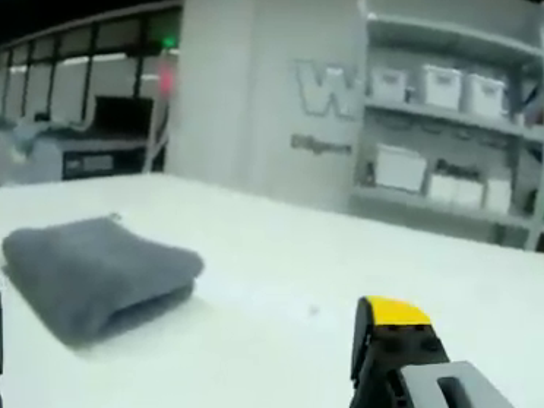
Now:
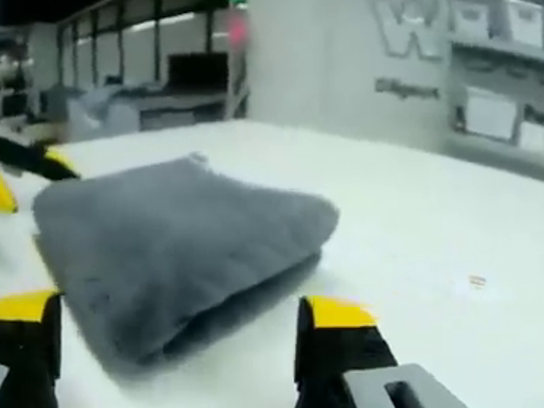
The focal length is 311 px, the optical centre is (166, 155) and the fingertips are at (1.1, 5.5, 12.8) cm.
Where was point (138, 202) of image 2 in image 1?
[70, 246]
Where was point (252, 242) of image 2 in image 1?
[148, 274]
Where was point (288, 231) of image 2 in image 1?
[171, 271]
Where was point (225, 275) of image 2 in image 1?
[131, 290]
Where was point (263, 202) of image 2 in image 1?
[155, 251]
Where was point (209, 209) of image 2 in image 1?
[123, 256]
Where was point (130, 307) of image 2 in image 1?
[77, 306]
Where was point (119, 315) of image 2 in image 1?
[70, 310]
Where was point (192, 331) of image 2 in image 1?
[112, 323]
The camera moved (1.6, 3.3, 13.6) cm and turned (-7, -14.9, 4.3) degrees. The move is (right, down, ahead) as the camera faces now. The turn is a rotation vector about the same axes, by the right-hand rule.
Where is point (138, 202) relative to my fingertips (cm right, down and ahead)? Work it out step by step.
Match in image 1: (70, 246)
Lens distortion: too large to triangulate
Depth ≈ 20.8 cm
Right of the camera = (x − centre x) × depth / focal length = (138 − 166) × 20.8 / 311 = -1.9 cm
Down from the camera = (y − centre y) × depth / focal length = (202 − 155) × 20.8 / 311 = 3.1 cm
Offset = (right, down, depth) − fingertips = (-1.9, 3.1, 20.8) − (1.1, 5.5, 12.8) = (-3.0, -2.4, 8.0) cm
Between the fingers? no
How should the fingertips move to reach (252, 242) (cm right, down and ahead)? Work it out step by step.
Match in image 1: (148, 274)
Lens distortion: too large to triangulate
Depth ≈ 16.5 cm
Right of the camera ≈ 4.8 cm
Down from the camera ≈ 4.9 cm
Offset = (right, down, depth) − fingertips = (4.8, 4.9, 16.5) − (1.1, 5.5, 12.8) = (3.7, -0.6, 3.7) cm
Between the fingers? no
